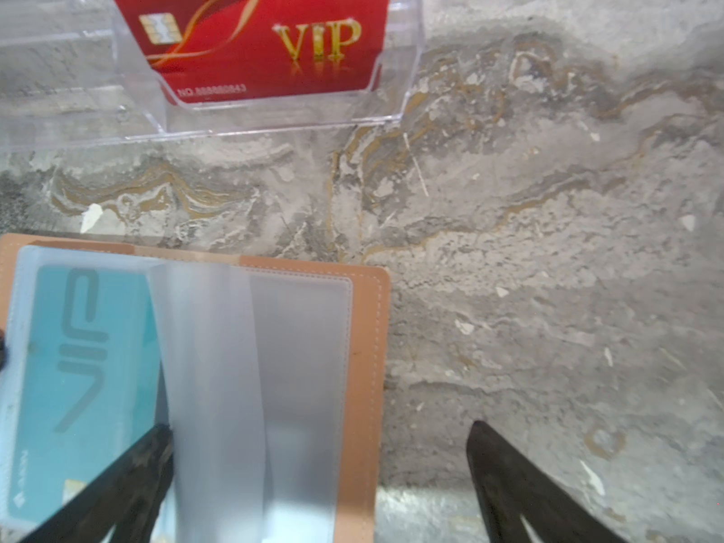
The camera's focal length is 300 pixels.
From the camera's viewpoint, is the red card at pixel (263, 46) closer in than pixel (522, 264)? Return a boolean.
True
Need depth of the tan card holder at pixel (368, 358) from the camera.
The depth is 106 mm.
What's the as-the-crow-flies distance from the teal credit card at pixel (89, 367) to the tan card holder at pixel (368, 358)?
About 101 mm, straight-line.
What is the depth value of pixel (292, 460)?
I'd estimate 101 mm.
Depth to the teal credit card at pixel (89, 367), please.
Close to 98 mm.
